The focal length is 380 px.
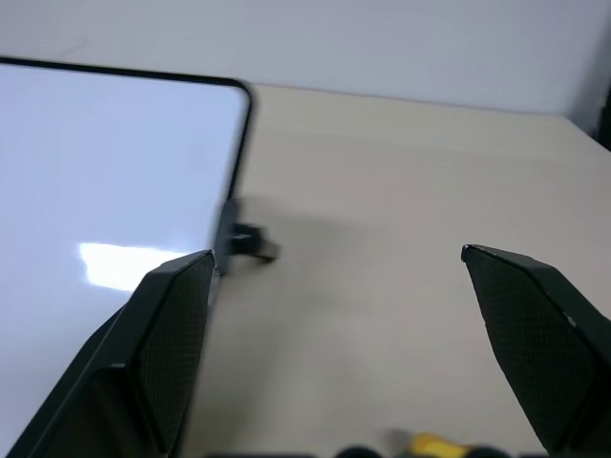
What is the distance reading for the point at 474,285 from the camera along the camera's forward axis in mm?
100

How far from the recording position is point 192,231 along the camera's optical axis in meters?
0.168

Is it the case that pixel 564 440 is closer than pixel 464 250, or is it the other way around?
pixel 564 440

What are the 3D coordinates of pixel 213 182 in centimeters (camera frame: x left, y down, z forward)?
(4.0, -2.1, 17.4)

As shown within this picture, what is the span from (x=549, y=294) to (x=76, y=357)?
85 mm

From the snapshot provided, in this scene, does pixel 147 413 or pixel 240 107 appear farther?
pixel 240 107

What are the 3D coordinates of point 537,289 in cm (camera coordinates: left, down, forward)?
(-4.6, 1.2, 7.3)

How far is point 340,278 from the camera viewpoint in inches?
10.39

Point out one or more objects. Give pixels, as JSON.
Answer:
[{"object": "eraser", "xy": [436, 446]}]

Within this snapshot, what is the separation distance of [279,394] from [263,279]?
81mm

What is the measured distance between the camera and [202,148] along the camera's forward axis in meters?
0.180

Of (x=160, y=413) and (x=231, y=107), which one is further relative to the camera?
(x=231, y=107)

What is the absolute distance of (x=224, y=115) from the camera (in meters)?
0.184

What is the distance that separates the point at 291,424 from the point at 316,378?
0.028 m

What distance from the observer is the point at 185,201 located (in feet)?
0.566

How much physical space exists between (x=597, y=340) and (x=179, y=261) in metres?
0.082

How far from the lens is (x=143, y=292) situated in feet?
0.237

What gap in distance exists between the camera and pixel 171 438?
72mm
